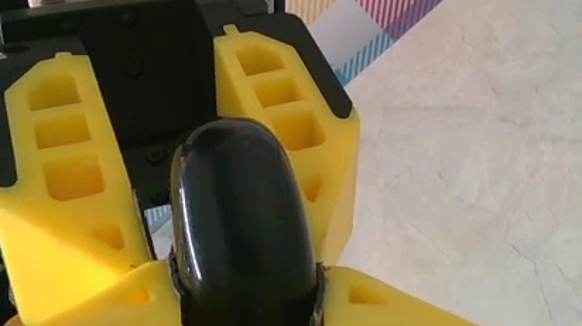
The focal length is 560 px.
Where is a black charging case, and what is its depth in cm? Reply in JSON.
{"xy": [240, 219], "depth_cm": 7.7}
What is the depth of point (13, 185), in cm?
10.4
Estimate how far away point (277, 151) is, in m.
0.09
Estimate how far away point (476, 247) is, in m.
0.48
